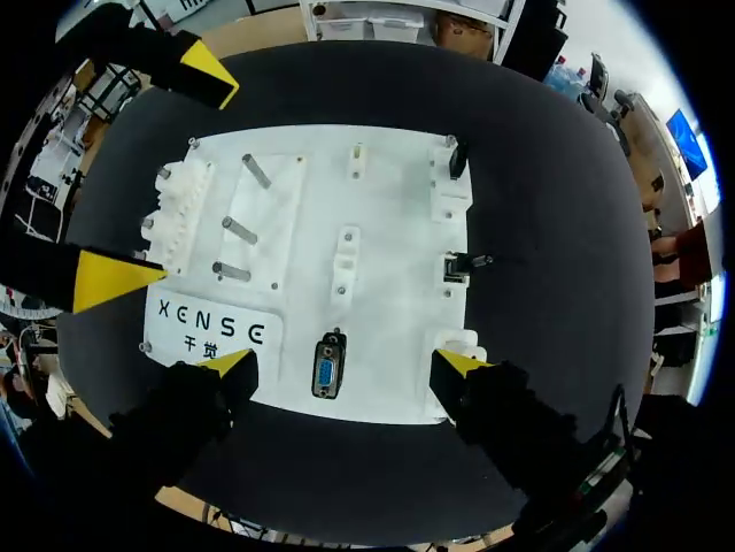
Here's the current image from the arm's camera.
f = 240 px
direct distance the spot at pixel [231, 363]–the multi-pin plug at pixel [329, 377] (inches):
2.3
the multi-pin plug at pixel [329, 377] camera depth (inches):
4.9
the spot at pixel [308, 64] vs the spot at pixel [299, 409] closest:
spot at pixel [299, 409]
